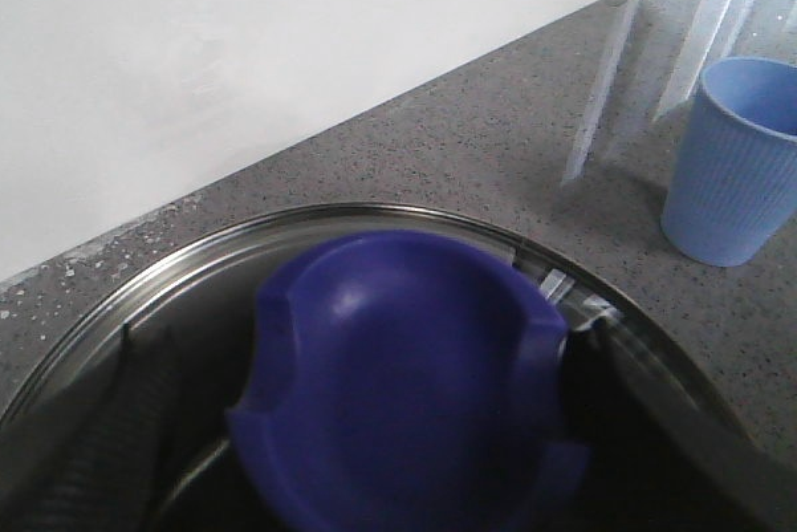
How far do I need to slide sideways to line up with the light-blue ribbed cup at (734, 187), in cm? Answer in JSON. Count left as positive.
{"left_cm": -19.9}
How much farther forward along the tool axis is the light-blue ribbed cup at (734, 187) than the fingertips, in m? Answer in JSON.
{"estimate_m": 0.235}
